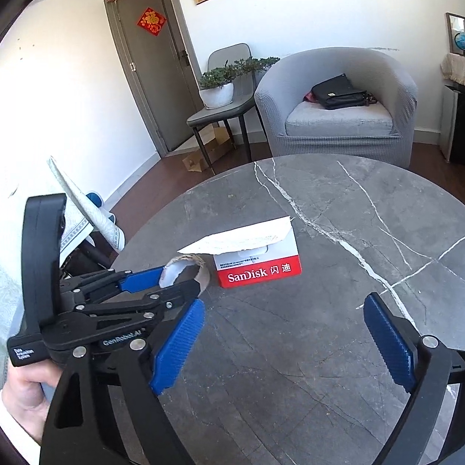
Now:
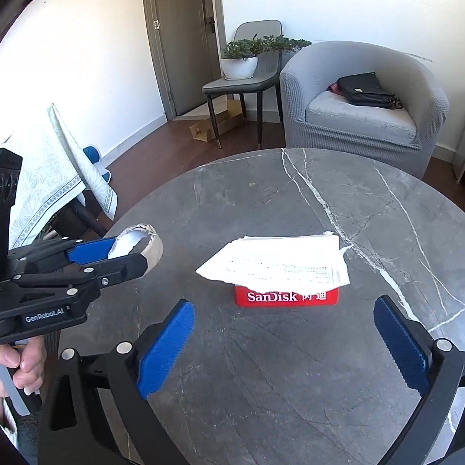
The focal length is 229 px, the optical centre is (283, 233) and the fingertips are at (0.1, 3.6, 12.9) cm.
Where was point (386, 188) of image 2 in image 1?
[345, 175]
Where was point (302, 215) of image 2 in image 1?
[271, 212]
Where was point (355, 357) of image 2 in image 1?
[322, 315]
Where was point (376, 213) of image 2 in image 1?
[336, 197]
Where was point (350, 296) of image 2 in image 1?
[313, 265]
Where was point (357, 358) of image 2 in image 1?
[324, 316]
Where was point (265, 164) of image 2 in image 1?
[241, 177]
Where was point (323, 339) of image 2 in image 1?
[292, 303]
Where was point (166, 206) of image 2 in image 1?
[163, 227]
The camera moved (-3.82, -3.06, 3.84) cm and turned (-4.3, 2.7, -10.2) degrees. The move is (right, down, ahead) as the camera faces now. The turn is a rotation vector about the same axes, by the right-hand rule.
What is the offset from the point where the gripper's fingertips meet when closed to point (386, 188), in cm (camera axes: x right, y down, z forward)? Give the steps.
Same point in image 1: (345, 175)
Lens distortion: too large to triangulate
Estimated depth ≈ 24.6 cm
Right of the camera ≈ 12.1 cm
Down from the camera ≈ -5.3 cm
From the fingertips = (right, down, depth) - fingertips = (12.1, -5.3, 24.6) - (0.1, 3.6, 12.9) = (12.0, -8.9, 11.7) cm
Would the fingertips close on that exact spot? no
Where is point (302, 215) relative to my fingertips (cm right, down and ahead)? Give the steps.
Same point in image 1: (271, 212)
Lens distortion: small
Without the rotation = (271, 212) rotated by (4.3, -2.7, 10.2) degrees = (266, 192)
Disparity in x = 266 - 302 = -36 px
Pixels from centre = 266 - 283 = -17 px
Depth = (focal length · move right - pixels from centre · move ahead) / disparity = (229 · (-3.82) - (-17) · 3.84) / (-36) = (-874.78 - (-65.28)) / (-36) = -809.5 / (-36) = 22.5 cm
Right of the camera = (x - centre x) · depth / focal length = (302 - 283) · 22.5 / 229 = 1.9 cm
Down from the camera = (y - centre y) · depth / focal length = (215 - 233) · 22.5 / 229 = -1.8 cm
From the fingertips = (right, down, depth) - fingertips = (1.9, -1.8, 22.5) - (0.1, 3.6, 12.9) = (1.8, -5.4, 9.6) cm
Would the fingertips close on that exact spot? no
